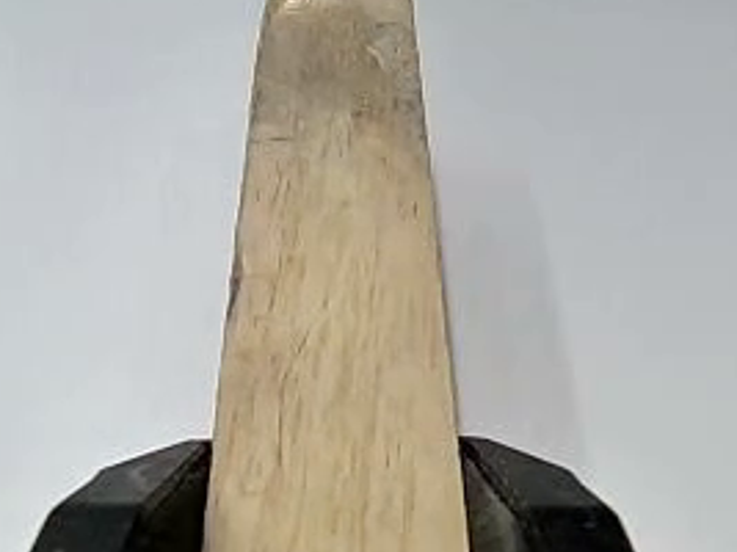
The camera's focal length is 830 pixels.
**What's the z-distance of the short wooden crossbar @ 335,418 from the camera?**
The camera is 9.4 cm from the short wooden crossbar @ 335,418.

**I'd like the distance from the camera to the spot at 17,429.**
Roughly 12.2 cm.

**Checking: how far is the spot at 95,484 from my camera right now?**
I'd say 8.7 cm.

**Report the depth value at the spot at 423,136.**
Looks like 13.3 cm.

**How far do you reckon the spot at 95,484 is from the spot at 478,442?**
Around 4.5 cm, point to point.

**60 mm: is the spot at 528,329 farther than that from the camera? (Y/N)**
Y

